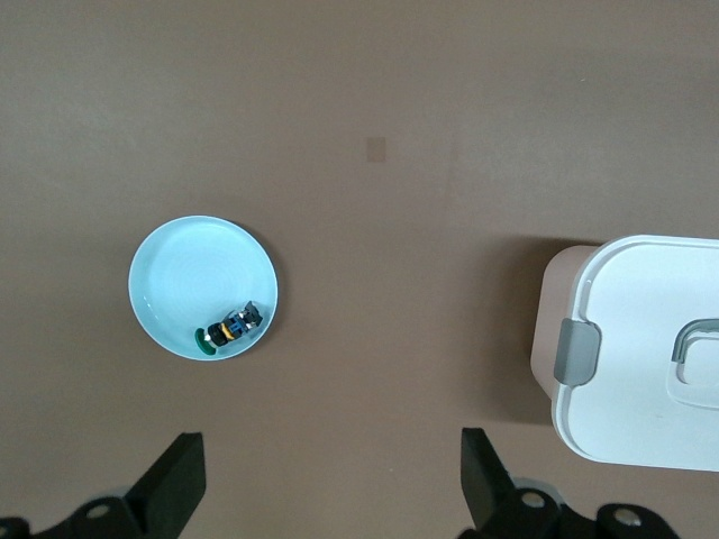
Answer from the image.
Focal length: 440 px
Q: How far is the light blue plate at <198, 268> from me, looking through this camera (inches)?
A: About 21.7 in
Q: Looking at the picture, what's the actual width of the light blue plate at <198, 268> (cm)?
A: About 18.6 cm
